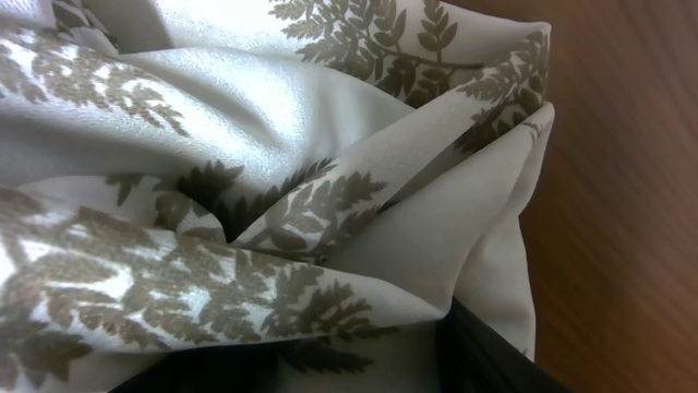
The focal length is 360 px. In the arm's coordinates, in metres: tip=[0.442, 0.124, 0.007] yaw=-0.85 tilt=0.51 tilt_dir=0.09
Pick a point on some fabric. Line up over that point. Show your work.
Fabric: pixel (273, 154)
Going straight down, the gripper lands at: (345, 325)
Gap right in the image ~ -0.020 m
Gap up in the image ~ 0.044 m
Image right, in the arm's axes = (cos(yaw), sin(yaw)) = (cos(-0.85), sin(-0.85)) = (0.660, -0.751)
Image up, in the arm's axes = (-sin(yaw), cos(yaw)) = (0.751, 0.660)
Move = gap right * image right + gap up * image up = -0.020 * (0.660, -0.751) + 0.044 * (0.751, 0.660) = (0.020, 0.044) m
Goal = tip + move = (0.442, 0.124) + (0.020, 0.044) = (0.462, 0.168) m
Distance to move = sqrt(0.020**2 + 0.044**2) = 0.048 m
Lined up before moving (within 0.02 m)? 0.048 >= 0.02, so no
